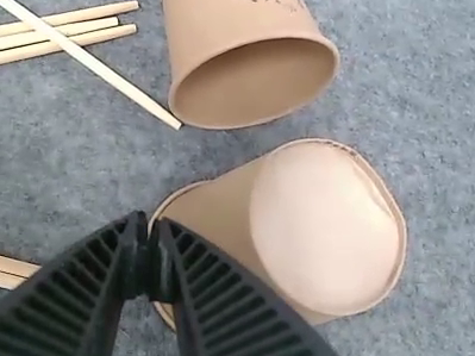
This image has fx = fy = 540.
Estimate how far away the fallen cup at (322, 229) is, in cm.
16.4
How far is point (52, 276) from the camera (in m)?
0.106
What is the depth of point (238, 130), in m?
0.262
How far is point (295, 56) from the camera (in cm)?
24.8
